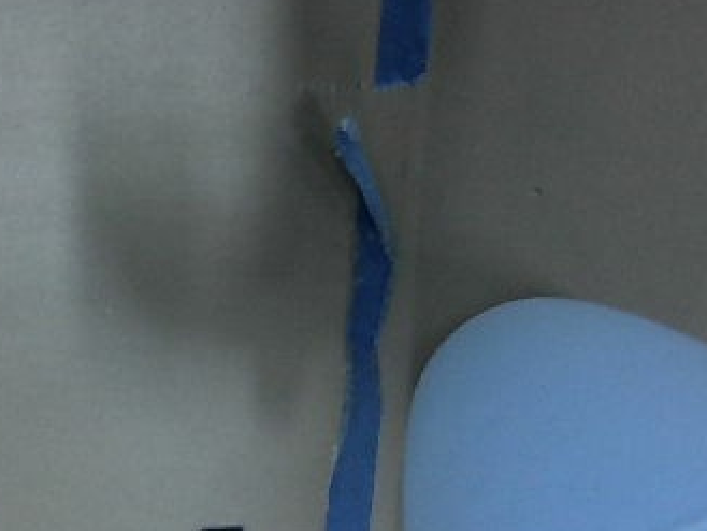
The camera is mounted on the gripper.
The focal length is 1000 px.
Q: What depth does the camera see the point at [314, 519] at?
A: 224 mm
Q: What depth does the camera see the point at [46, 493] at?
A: 214 mm
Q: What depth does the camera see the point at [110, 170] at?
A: 195 mm
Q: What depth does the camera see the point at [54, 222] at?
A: 197 mm
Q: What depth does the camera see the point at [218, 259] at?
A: 203 mm
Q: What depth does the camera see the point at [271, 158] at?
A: 198 mm
